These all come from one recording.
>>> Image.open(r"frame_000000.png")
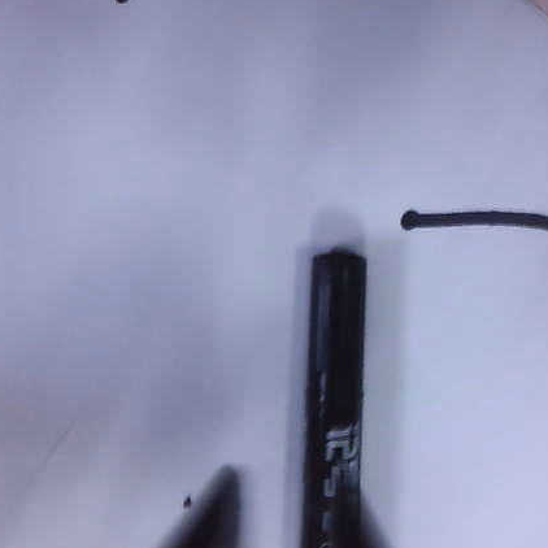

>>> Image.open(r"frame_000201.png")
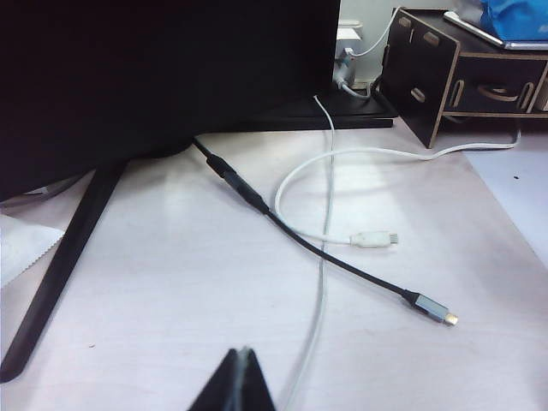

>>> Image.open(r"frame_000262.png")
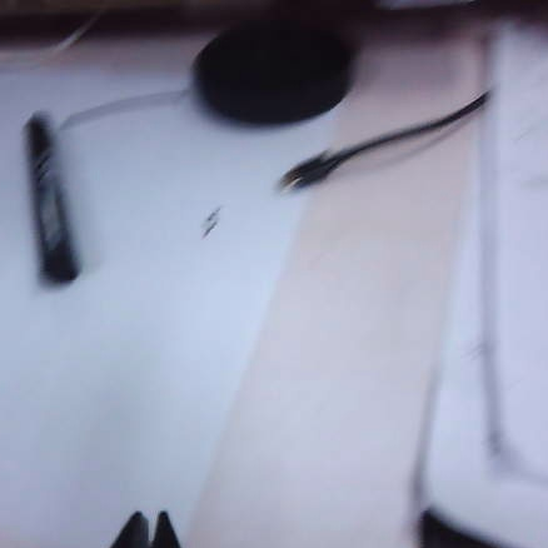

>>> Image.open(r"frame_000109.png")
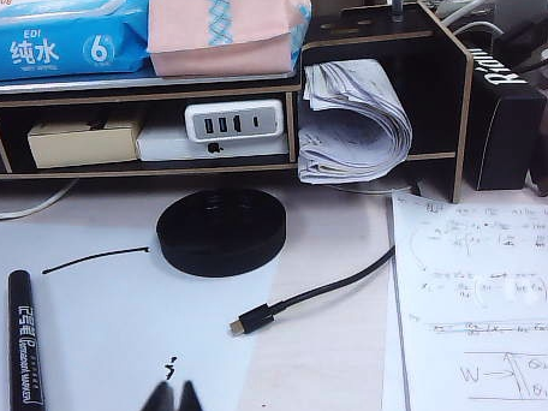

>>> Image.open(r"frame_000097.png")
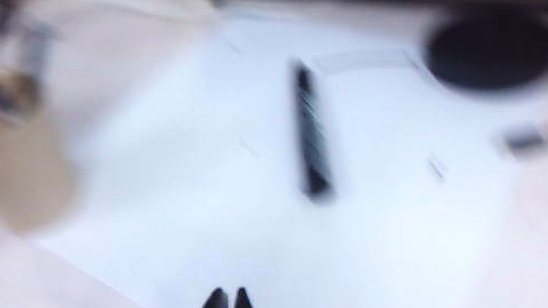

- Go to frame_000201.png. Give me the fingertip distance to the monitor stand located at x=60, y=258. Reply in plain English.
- Straight-line range from the fingertips to the monitor stand located at x=60, y=258: 9.8 inches.
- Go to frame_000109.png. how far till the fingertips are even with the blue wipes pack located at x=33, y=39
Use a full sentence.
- Depth-wise, along the approach, the blue wipes pack located at x=33, y=39 lies in front of the fingers by 13.9 inches.
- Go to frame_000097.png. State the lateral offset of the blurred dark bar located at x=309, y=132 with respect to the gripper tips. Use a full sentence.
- The sideways correction needed to align the end effector with the blurred dark bar located at x=309, y=132 is 0.9 inches right.
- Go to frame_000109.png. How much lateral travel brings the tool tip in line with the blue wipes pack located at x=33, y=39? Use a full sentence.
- Measured left/right from the fingertips, the blue wipes pack located at x=33, y=39 sits 6.0 inches left.
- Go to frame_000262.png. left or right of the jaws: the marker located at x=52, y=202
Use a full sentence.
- With respect to the fingers, the marker located at x=52, y=202 is located on the left.
